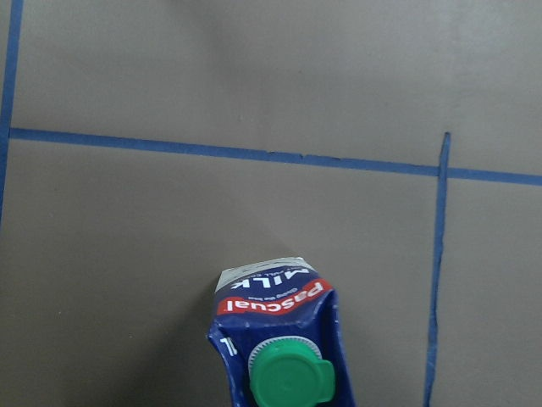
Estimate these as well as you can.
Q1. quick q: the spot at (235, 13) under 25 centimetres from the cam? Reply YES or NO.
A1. NO

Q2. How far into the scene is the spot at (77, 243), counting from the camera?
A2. 34.9 centimetres

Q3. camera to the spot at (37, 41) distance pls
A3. 35.0 centimetres

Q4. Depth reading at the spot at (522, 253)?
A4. 37.4 centimetres

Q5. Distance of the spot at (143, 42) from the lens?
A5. 35.6 centimetres

